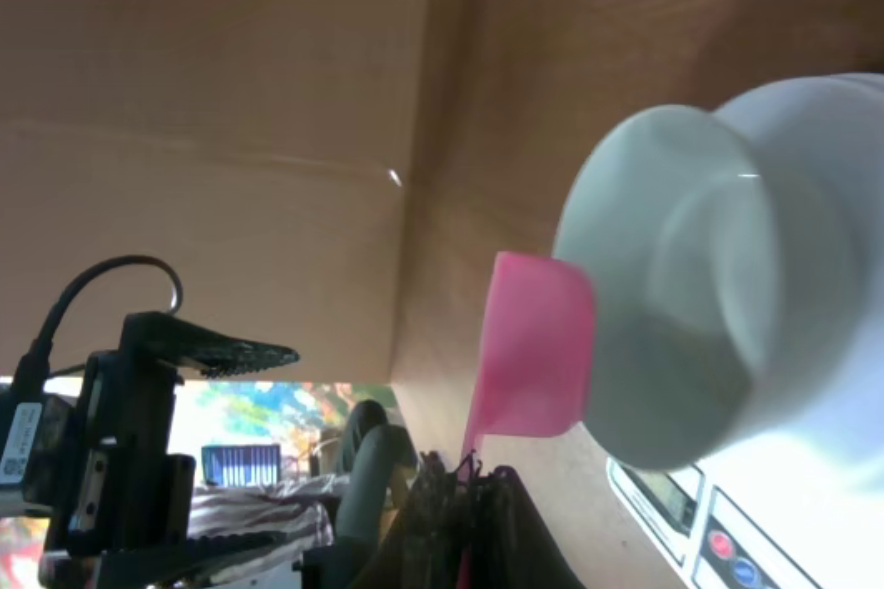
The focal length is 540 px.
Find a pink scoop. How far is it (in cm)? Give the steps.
Pixel: (538, 330)
Edge pixels: (522, 434), (551, 258)
Apparent size = √((551 − 522)² + (434 − 258)²) = 178 px
Actual size ≈ 3.7 cm
Distance = focal length × actual size ÷ apparent size = 540 × 3.7 ÷ 178 = 11.2 cm
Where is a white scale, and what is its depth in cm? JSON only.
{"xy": [834, 508], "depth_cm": 17.8}
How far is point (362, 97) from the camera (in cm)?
91.6
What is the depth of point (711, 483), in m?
0.232
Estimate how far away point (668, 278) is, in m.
0.233
